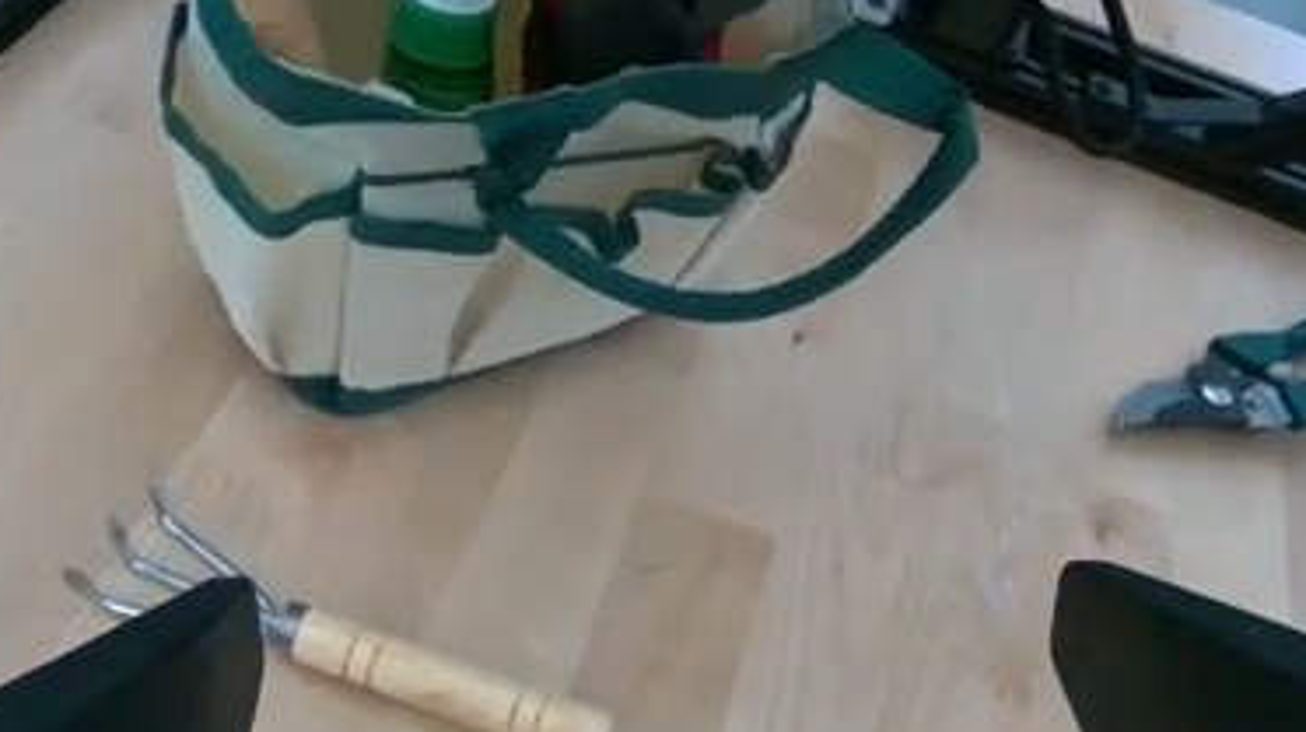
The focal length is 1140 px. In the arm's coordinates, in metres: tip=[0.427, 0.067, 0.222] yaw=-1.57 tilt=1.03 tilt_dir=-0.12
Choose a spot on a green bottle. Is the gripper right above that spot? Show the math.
Green bottle: at (442, 29)
Spot straight below the gripper: below the image
Error right in the image ~ -0.022 m
Error up in the image ~ 0.240 m
Image right, in the arm's axes = (cos(yaw), sin(yaw)) = (cos(-1.57), sin(-1.57)) = (0.001, -1.000)
Image up, in the arm's axes = (-sin(yaw), cos(yaw)) = (1.000, 0.001)
Move = error right * image right + error up * image up = -0.022 * (0.001, -1.000) + 0.240 * (1.000, 0.001) = (0.240, 0.022) m
Target = tip + move = (0.427, 0.067) + (0.240, 0.022) = (0.667, 0.089) m
Distance to move = sqrt(0.240**2 + 0.022**2) = 0.241 m
Lined up (within 0.02 m)? 0.241 >= 0.02, so no
